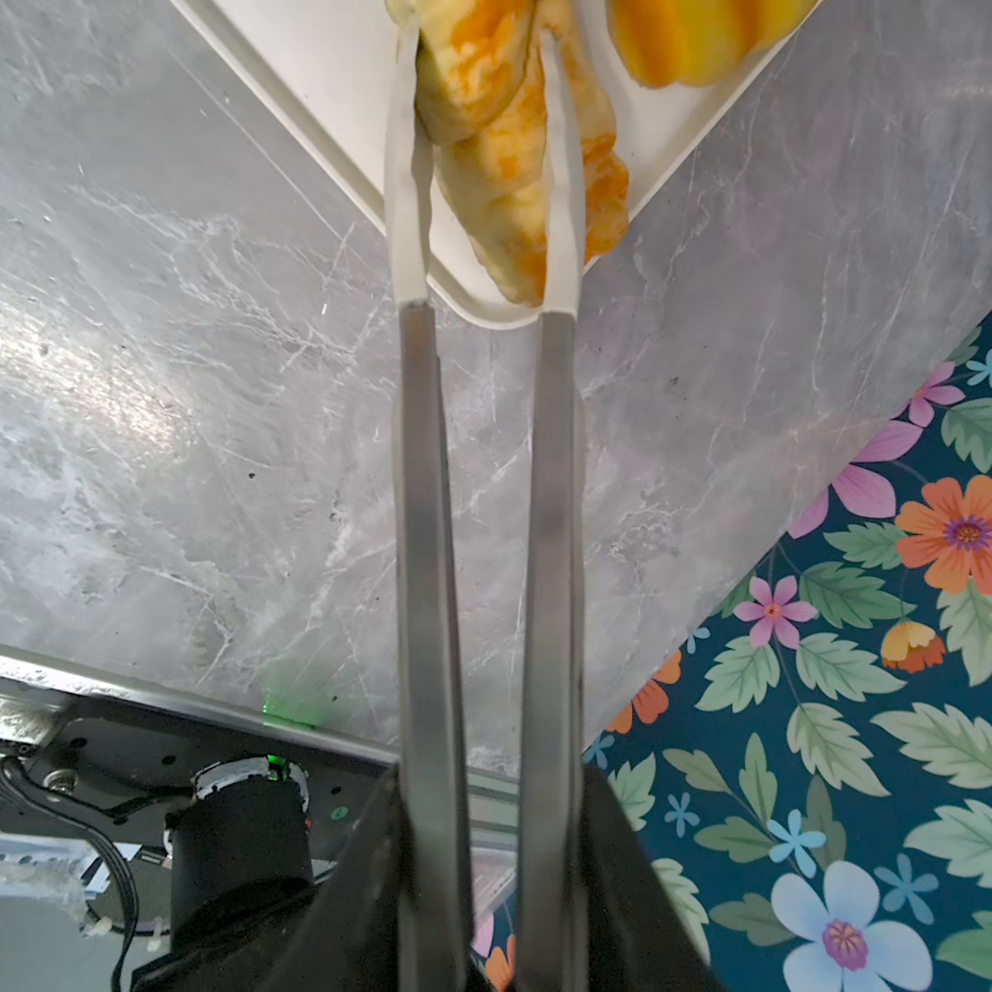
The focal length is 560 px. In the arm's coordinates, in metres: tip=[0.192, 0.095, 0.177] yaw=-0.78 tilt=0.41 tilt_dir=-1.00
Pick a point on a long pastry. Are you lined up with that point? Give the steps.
Long pastry: pixel (507, 172)
Spot straight below the gripper: (319, 399)
Error right in the image ≈ 0.056 m
Error up in the image ≈ 0.079 m
Image right, in the arm's axes = (cos(yaw), sin(yaw)) = (cos(-0.78), sin(-0.78)) = (0.711, -0.703)
Image up, in the arm's axes = (-sin(yaw), cos(yaw)) = (0.703, 0.711)
Move = error right × image right + error up × image up = 0.056 × (0.711, -0.703) + 0.079 × (0.703, 0.711) = (0.095, 0.017) m
Goal = tip + move = (0.192, 0.095) + (0.095, 0.017) = (0.287, 0.112) m
Distance to move = √(0.095² + 0.017²) = 0.097 m
Lined up (within 0.02 m)? 0.097 ≥ 0.02, so no
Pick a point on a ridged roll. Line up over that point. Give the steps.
Ridged roll: pixel (688, 34)
Spot straight below the gripper: (319, 399)
Error right in the image ≈ 0.134 m
Error up in the image ≈ 0.114 m
Image right, in the arm's axes = (cos(yaw), sin(yaw)) = (cos(-0.78), sin(-0.78)) = (0.711, -0.703)
Image up, in the arm's axes = (-sin(yaw), cos(yaw)) = (0.703, 0.711)
Move = error right × image right + error up × image up = 0.134 × (0.711, -0.703) + 0.114 × (0.703, 0.711) = (0.175, -0.013) m
Goal = tip + move = (0.192, 0.095) + (0.175, -0.013) = (0.367, 0.082) m
Distance to move = √(0.175² + (-0.013)²) = 0.175 m
Lined up before the move (within 0.02 m)? 0.175 ≥ 0.02, so no
